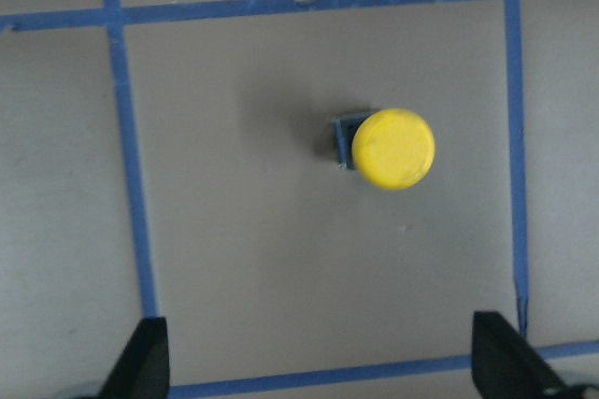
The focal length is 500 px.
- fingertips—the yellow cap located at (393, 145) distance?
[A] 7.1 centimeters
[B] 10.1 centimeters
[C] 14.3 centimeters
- B
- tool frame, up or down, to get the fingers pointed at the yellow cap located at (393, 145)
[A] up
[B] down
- A
